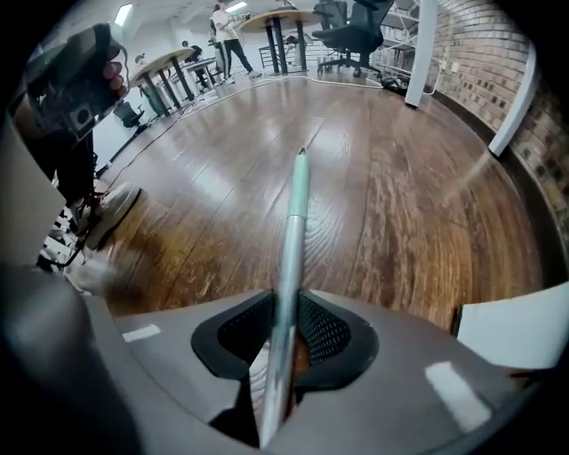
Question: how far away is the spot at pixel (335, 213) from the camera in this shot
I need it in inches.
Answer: About 5.4in

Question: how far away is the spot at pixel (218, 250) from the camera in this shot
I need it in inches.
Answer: About 5.3in

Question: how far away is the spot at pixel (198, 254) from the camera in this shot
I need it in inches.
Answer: About 5.3in

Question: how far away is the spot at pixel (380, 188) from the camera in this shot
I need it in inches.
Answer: About 5.6in

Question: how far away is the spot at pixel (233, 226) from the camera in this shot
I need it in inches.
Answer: About 5.7in

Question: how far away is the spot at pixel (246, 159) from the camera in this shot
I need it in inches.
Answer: About 7.8in

